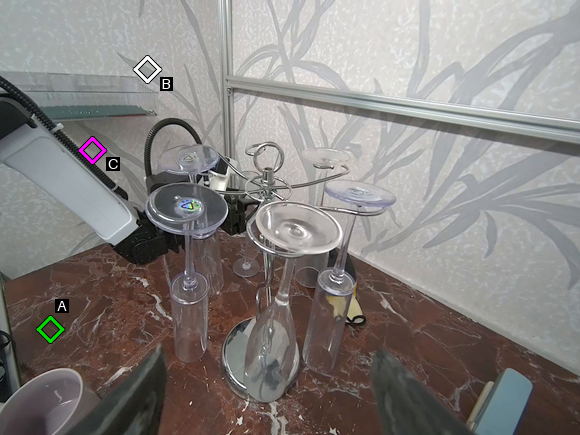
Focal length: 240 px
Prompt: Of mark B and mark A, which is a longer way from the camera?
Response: Measured from the camera, the farther of mark B and mark A is mark B.

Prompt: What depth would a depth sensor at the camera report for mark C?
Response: Looking through the camera, mark C is about 617 mm away.

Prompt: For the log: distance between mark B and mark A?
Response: The actual distance between mark B and mark A is close to 644 mm.

